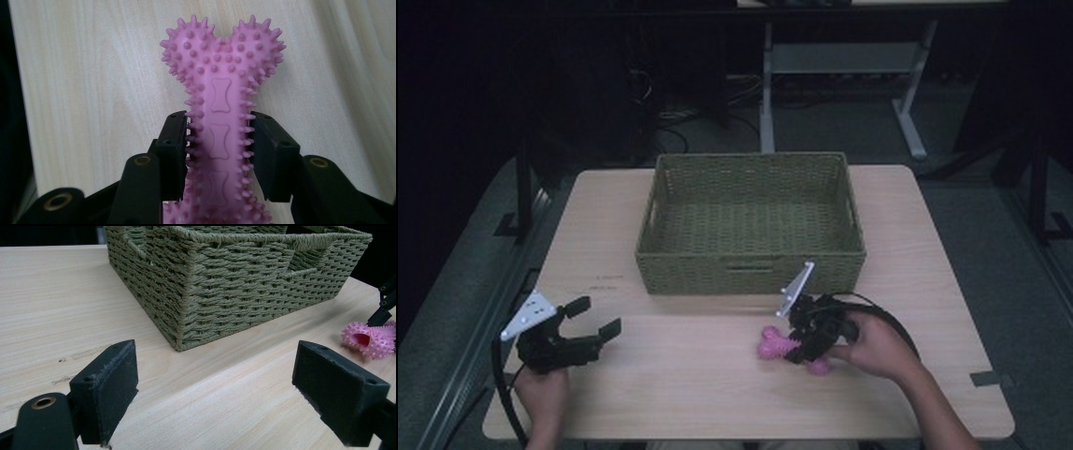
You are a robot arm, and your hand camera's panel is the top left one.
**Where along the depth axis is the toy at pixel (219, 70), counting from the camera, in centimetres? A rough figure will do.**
Around 7 cm.

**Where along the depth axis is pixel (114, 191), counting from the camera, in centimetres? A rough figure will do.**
Around 6 cm.

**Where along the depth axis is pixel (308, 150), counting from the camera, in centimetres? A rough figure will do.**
Around 12 cm.

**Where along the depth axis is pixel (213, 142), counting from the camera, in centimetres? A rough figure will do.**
Around 7 cm.

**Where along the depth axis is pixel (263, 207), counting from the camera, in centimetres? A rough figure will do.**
Around 8 cm.

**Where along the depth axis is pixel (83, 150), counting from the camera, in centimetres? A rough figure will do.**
Around 13 cm.

